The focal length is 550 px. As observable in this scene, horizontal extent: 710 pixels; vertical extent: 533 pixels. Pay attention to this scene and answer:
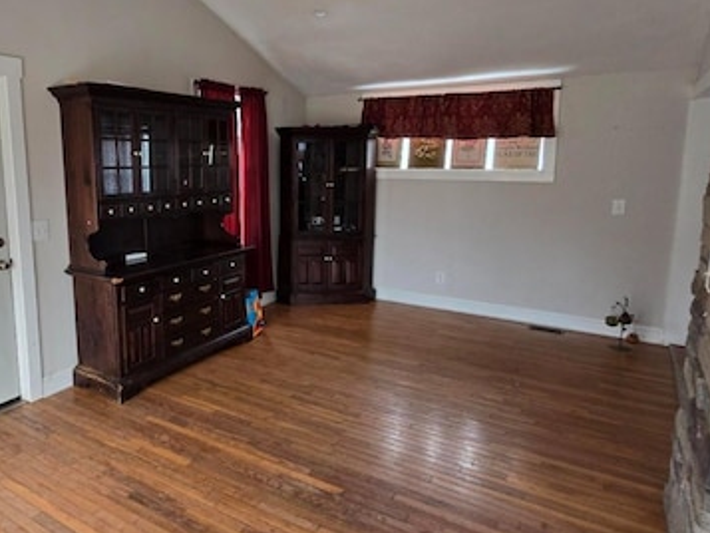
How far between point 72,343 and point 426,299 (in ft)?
11.7

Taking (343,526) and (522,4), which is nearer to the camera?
(343,526)

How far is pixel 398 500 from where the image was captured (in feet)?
8.39

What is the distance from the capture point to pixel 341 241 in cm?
560

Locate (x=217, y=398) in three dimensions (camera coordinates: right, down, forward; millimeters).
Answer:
(-880, 829, 3370)

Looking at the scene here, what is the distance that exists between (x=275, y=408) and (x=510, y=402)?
1455 millimetres

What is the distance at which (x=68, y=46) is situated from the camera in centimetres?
308

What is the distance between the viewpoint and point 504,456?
3.02 meters

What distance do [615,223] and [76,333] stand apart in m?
4.34

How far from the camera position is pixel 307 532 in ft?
7.42

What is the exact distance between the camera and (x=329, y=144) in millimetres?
5510

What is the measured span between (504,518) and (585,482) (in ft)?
1.80

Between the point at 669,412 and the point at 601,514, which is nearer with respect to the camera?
the point at 601,514

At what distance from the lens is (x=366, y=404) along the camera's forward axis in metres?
3.46

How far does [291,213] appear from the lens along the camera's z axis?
557 centimetres

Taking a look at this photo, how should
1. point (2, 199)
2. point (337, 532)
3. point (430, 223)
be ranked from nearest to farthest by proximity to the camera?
point (337, 532) < point (2, 199) < point (430, 223)

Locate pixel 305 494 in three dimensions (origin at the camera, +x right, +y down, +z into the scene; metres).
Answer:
(-0.25, 1.02, 2.51)

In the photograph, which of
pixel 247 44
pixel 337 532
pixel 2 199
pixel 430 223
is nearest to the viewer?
pixel 337 532

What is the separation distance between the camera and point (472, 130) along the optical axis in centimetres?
530

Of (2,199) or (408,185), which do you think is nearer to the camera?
(2,199)

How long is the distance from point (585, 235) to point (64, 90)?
169 inches

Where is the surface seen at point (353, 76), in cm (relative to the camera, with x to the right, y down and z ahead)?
(-6, -183, 533)

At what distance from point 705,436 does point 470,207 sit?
373 centimetres
